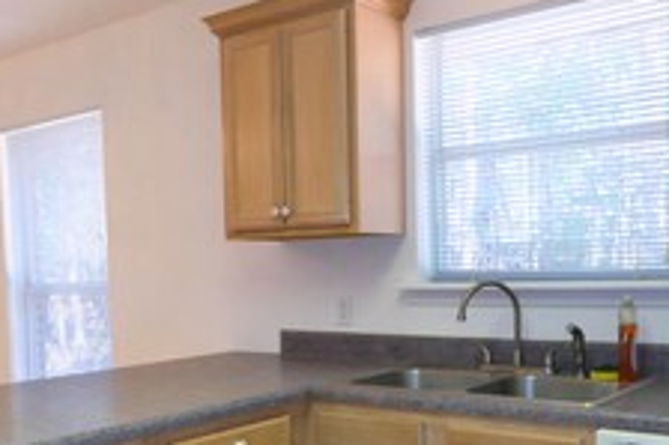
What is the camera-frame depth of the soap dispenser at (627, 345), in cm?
239.6
